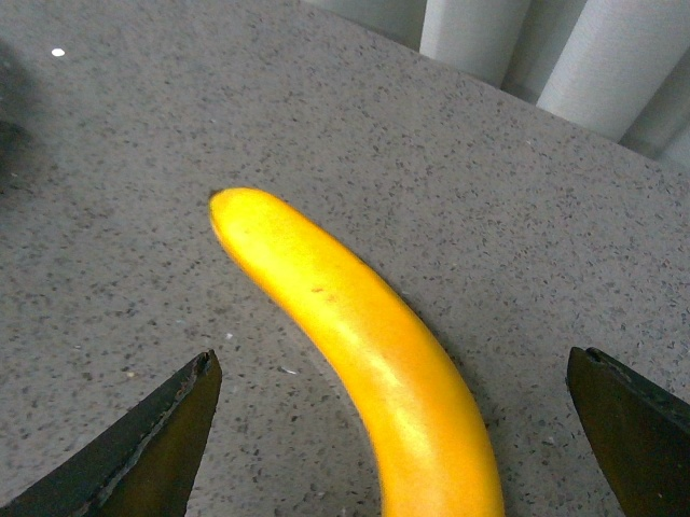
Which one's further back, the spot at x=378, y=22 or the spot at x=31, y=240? the spot at x=378, y=22
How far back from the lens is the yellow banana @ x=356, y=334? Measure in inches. 6 inches
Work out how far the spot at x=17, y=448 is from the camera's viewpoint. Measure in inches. 6 inches
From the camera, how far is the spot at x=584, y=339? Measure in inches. 7 inches
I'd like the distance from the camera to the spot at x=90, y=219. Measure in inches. 8 inches
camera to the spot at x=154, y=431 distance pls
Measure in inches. 3 inches
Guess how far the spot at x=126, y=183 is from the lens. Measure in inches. 9 inches
